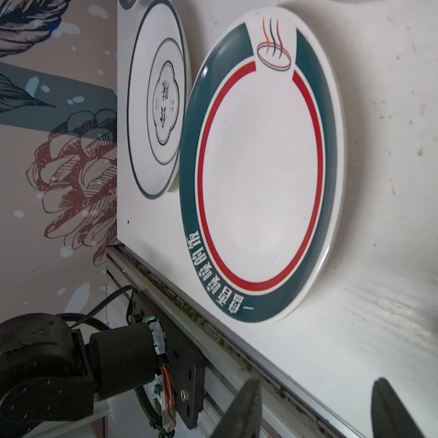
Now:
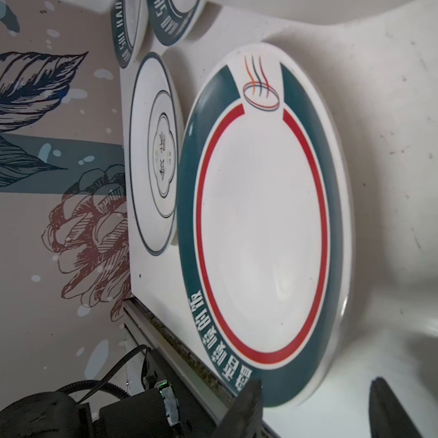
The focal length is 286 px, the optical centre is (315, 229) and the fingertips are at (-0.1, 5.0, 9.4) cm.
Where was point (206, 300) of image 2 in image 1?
[203, 239]
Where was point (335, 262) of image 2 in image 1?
[326, 204]
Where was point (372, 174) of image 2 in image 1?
[363, 134]
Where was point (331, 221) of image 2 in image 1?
[327, 170]
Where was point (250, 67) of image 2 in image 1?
[267, 28]
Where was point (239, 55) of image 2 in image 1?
[258, 15]
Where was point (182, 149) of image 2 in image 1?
[191, 96]
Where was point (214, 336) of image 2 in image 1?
[210, 270]
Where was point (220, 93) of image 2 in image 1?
[235, 48]
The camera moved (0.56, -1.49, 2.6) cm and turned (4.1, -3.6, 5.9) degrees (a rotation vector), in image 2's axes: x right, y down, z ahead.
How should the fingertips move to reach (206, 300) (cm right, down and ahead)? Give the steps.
In image 1: (203, 239)
Lens distortion: small, but non-square pixels can throw off triangulation
Depth by eye ~ 21.0 cm
Right of the camera ~ -8.1 cm
Down from the camera ~ 4.9 cm
From the fingertips = (right, down, depth) - fingertips = (-8.1, 4.9, 21.0) - (-0.1, 5.0, 9.4) = (-8.0, -0.1, 11.6) cm
Between the fingers? no
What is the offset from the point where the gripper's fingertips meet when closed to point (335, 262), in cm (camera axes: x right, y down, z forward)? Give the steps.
In image 1: (326, 204)
Lens distortion: small, but non-square pixels can throw off triangulation
Depth by eye ~ 10.9 cm
Right of the camera = (x - centre x) * depth / focal length = (335 - 315) * 10.9 / 286 = 0.8 cm
Down from the camera = (y - centre y) * depth / focal length = (262 - 229) * 10.9 / 286 = 1.3 cm
From the fingertips = (right, down, depth) - fingertips = (0.8, 1.3, 10.9) - (-0.1, 5.0, 9.4) = (0.9, -3.7, 1.5) cm
Between the fingers? no
